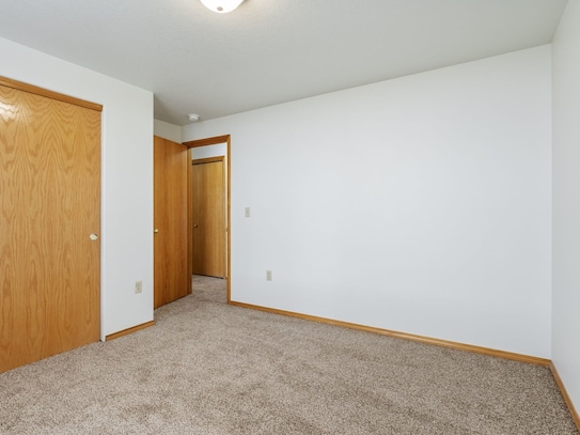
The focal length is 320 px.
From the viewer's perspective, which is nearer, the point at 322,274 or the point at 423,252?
the point at 423,252

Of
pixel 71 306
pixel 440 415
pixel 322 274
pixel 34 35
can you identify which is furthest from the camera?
pixel 322 274

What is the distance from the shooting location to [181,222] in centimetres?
408

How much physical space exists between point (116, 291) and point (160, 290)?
95 cm

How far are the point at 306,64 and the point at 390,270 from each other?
1.92 meters

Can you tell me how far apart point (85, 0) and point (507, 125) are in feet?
9.55

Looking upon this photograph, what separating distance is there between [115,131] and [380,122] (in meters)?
2.40

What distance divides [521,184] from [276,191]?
2210 millimetres

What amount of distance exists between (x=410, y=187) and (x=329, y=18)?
1.52 m

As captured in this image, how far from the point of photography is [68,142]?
8.18ft

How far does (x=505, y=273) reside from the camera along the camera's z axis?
2.44m

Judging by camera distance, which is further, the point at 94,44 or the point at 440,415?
the point at 94,44

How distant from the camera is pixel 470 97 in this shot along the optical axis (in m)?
2.55

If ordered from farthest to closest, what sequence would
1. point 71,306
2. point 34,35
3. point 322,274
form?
point 322,274 → point 71,306 → point 34,35

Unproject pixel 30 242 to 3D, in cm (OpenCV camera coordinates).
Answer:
(-192, 18, 230)

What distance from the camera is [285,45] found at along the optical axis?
2.25m

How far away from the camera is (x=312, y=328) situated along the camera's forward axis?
306cm

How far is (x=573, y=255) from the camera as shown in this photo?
180cm

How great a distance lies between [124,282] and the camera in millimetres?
2884

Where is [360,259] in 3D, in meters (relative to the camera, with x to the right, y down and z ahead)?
(0.67, 0.40, 3.05)

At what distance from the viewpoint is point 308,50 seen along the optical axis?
234 cm

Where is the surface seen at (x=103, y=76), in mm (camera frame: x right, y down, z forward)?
(-1626, -1225, 2698)

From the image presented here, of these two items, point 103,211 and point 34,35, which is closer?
point 34,35
